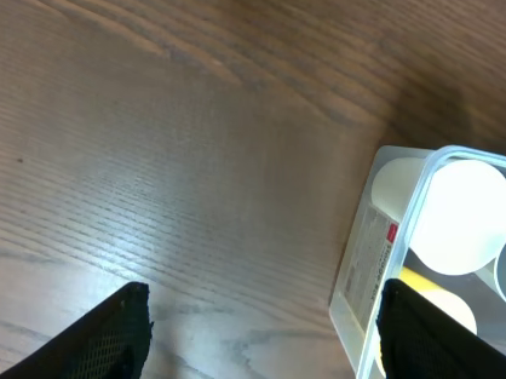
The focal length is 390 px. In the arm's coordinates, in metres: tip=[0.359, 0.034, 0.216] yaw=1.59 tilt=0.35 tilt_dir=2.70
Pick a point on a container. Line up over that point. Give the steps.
Container: at (367, 252)
Going straight down, the gripper lands at: (208, 163)
Error right in the image ≈ 0.121 m
Error up in the image ≈ -0.065 m
Image right, in the arm's axes = (cos(yaw), sin(yaw)) = (cos(1.59), sin(1.59)) = (-0.019, 1.000)
Image up, in the arm's axes = (-sin(yaw), cos(yaw)) = (-1.000, -0.019)
Move = error right * image right + error up * image up = 0.121 * (-0.019, 1.000) + (-0.065) * (-1.000, -0.019) = (0.063, 0.122) m
New position = tip + move = (0.359, 0.034) + (0.063, 0.122) = (0.422, 0.156) m
Length of the move = sqrt(0.063^2 + 0.122^2) = 0.137 m
Lined up already (within 0.02 m)? 0.137 >= 0.02, so no
